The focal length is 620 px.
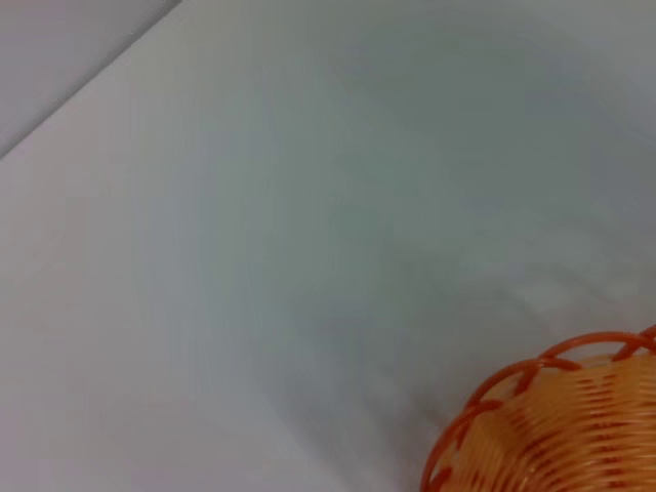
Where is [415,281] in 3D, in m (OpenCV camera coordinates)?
(0.038, 0.013, 0.249)

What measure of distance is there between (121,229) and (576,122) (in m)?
0.199

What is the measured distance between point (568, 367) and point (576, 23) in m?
0.157

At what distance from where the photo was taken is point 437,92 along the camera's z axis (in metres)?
0.278

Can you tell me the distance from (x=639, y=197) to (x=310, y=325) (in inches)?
5.63

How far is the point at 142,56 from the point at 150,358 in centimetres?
14.2

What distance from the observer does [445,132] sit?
27.1 cm

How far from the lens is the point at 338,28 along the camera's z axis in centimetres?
29.2

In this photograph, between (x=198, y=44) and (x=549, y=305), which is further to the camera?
(x=198, y=44)

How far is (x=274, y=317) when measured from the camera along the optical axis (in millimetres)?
248

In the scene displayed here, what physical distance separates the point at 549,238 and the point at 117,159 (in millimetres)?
186

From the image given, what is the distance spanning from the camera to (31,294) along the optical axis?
25.8cm

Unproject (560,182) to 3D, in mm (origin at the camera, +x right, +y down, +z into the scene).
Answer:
(99, -27, 260)

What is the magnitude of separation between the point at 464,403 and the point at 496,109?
0.127 m

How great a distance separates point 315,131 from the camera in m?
0.275

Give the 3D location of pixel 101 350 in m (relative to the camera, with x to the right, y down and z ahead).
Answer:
(-0.086, 0.040, 0.248)

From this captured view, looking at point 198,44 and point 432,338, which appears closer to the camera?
point 432,338

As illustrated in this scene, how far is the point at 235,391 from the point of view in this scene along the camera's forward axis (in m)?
0.239

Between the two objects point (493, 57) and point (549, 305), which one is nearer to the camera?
point (549, 305)

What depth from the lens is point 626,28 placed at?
0.929ft

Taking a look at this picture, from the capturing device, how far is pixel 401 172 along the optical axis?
0.871 feet
